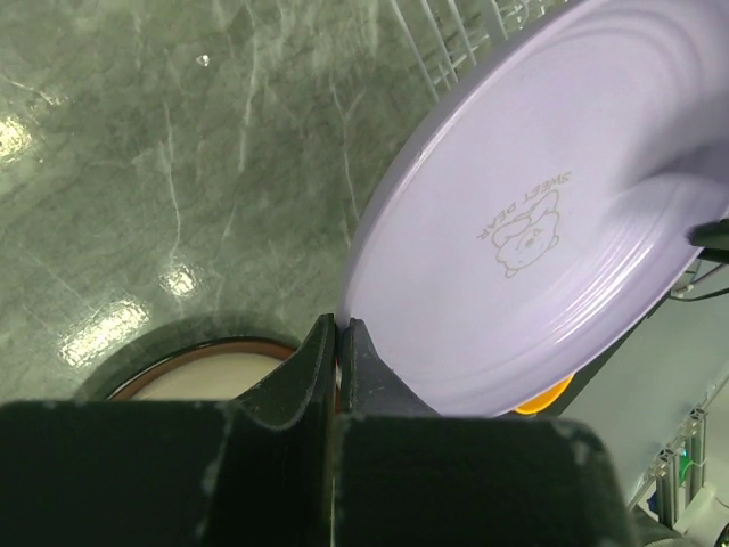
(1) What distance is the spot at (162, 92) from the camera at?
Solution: 0.252 metres
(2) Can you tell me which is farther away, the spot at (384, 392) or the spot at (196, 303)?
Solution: the spot at (196, 303)
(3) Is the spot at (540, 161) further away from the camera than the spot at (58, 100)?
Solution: no
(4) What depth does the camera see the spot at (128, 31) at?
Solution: 0.236 metres
